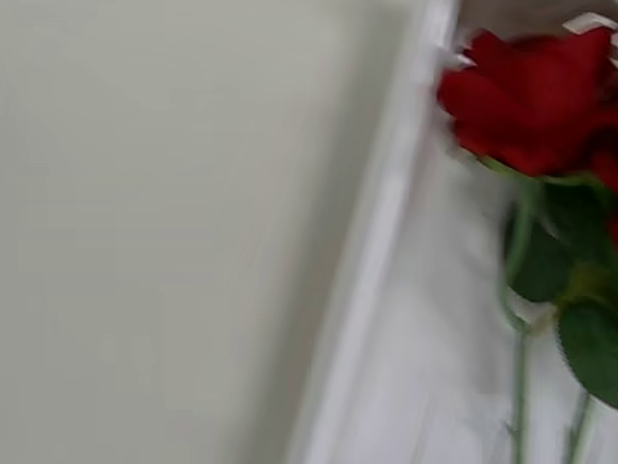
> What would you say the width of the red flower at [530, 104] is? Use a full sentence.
The true width of the red flower at [530, 104] is 6.8 cm.
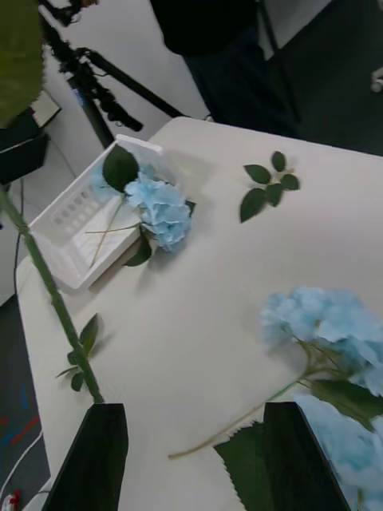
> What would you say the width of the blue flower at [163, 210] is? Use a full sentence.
The true width of the blue flower at [163, 210] is 9.4 cm.
